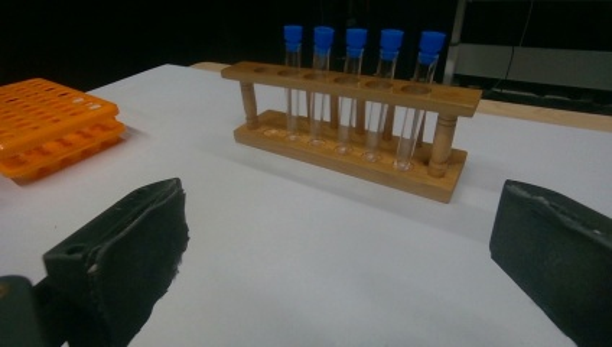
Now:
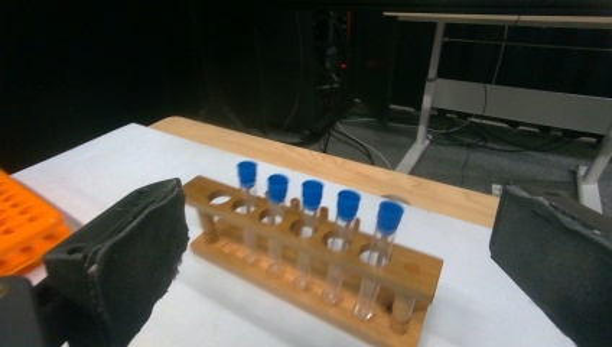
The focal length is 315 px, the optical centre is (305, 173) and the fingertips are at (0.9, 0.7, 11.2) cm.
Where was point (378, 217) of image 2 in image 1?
[421, 43]
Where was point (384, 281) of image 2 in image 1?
[427, 102]
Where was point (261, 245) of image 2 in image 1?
[303, 128]
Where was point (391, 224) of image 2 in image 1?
[434, 47]
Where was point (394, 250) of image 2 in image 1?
[434, 87]
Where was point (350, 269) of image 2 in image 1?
[392, 100]
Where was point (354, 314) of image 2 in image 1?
[393, 167]
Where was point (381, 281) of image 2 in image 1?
[424, 104]
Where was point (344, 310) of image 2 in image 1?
[383, 164]
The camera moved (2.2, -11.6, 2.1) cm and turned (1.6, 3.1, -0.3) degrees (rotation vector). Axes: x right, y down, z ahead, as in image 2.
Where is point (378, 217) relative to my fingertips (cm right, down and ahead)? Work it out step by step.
Match in image 1: (421, 43)
Lens distortion: small
Corrected for the turn = (421, 43) rotated by (-1.6, -3.1, 0.3) degrees = (401, 56)
Disparity in y = 56 - 217 = -161 px
Pixels from centre = 56 - 173 = -117 px
Depth = (focal length * move down - pixels from centre * move ahead) / disparity = (315 * (-11.6) - (-117) * 2.1) / (-161) = (-3654 - (-245.7)) / (-161) = -3408.3 / (-161) = 21.2 cm
Right of the camera = (x - centre x) * depth / focal length = (378 - 305) * 21.2 / 315 = 4.9 cm
Down from the camera = (y - centre y) * depth / focal length = (217 - 173) * 21.2 / 315 = 3.0 cm
From the fingertips = (right, down, depth) - fingertips = (4.9, 3.0, 21.2) - (0.9, 0.7, 11.2) = (4.0, 2.3, 10.0) cm
Between the fingers? no
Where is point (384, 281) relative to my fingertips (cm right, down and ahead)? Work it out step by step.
Match in image 1: (427, 102)
Lens distortion: small
Corrected for the turn = (427, 102) rotated by (-1.6, -3.1, 0.3) degrees = (407, 113)
Disparity in y = 113 - 281 = -168 px
Pixels from centre = 113 - 173 = -60 px
Depth = (focal length * move down - pixels from centre * move ahead) / disparity = (315 * (-11.6) - (-60) * 2.1) / (-168) = (-3654 - (-126)) / (-168) = -3528 / (-168) = 21.0 cm
Right of the camera = (x - centre x) * depth / focal length = (384 - 305) * 21.0 / 315 = 5.3 cm
Down from the camera = (y - centre y) * depth / focal length = (281 - 173) * 21.0 / 315 = 7.2 cm
From the fingertips = (right, down, depth) - fingertips = (5.3, 7.2, 21.0) - (0.9, 0.7, 11.2) = (4.4, 6.5, 9.8) cm
Between the fingers? no
